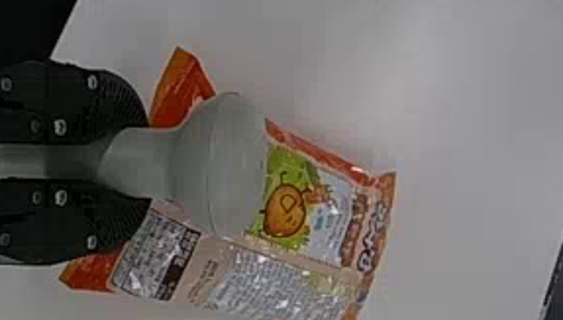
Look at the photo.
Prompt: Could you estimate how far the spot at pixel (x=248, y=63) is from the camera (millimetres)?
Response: 345 millimetres.

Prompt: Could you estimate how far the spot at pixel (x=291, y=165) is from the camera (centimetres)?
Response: 30.0 centimetres.

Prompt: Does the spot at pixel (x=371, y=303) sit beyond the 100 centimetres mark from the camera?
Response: No.

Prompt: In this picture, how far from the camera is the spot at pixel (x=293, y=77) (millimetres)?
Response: 364 millimetres.

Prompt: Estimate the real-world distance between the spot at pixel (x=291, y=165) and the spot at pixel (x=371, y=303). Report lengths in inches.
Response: 7.7 inches.

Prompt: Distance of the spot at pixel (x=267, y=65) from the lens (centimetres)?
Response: 35.3 centimetres.

